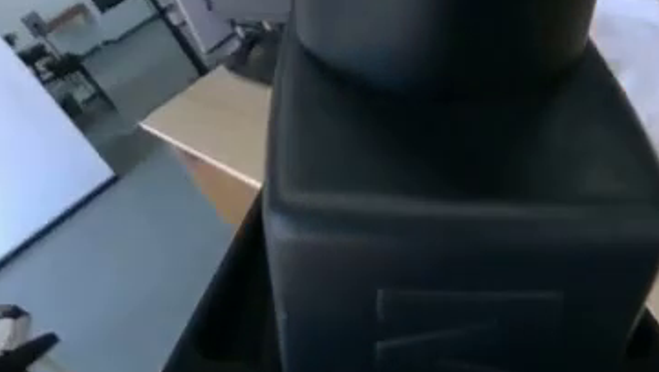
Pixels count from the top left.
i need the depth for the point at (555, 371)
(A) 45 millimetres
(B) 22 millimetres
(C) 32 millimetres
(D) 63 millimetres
(D)
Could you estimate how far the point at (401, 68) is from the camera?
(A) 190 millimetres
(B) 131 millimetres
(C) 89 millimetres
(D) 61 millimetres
(D)
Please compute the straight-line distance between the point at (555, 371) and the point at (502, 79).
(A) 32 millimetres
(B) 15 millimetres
(A)
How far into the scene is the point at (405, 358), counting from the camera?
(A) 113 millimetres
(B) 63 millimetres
(B)
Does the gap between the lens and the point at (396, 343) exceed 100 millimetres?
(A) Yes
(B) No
(B)
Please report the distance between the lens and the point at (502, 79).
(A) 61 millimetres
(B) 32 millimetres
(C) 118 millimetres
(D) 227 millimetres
(A)
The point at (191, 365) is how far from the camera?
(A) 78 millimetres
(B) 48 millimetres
(A)
